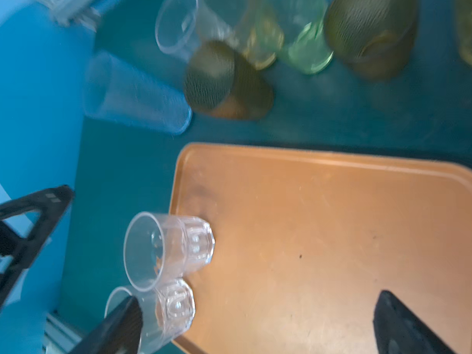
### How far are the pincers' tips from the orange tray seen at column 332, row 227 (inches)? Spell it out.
Eight inches.

